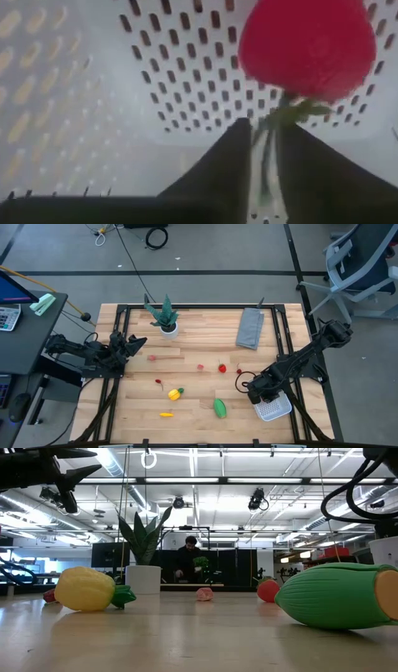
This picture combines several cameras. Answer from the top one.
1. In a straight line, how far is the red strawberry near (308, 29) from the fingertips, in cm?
3.6
